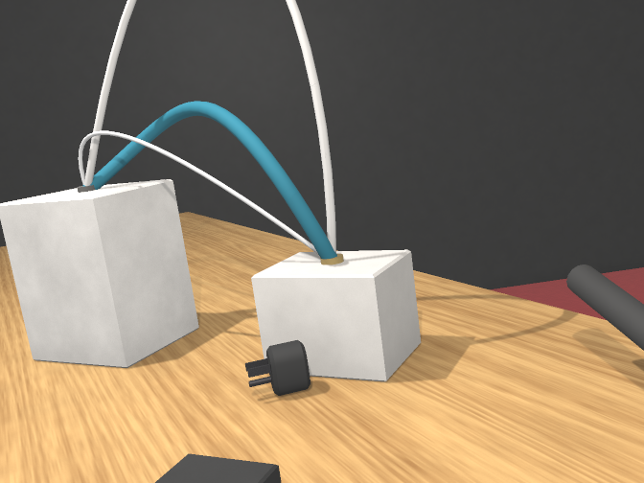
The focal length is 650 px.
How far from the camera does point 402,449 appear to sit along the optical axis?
15.26 inches

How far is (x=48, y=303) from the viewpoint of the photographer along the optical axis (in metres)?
0.619

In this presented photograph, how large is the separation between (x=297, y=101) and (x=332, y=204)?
2.462 meters

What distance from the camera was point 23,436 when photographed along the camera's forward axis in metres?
0.481

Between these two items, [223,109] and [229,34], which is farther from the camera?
[229,34]

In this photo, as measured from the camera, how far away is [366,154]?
9.703 ft

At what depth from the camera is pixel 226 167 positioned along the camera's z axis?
2.939 m

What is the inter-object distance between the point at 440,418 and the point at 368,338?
0.087m

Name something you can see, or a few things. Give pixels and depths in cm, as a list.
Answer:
- plug (282,368): 47.6 cm

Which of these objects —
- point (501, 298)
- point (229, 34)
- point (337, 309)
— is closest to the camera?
point (337, 309)

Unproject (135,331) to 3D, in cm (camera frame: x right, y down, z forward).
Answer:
(-17.0, 8.2, 60.1)

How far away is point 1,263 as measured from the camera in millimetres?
1270

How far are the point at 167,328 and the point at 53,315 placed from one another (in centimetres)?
10.5

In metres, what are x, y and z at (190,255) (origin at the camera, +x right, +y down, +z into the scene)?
(-0.219, 0.023, 1.089)

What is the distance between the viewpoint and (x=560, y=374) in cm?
45.8

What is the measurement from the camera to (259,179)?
9.698 feet

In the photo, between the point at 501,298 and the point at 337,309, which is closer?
the point at 337,309

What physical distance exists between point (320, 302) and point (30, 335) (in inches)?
12.72
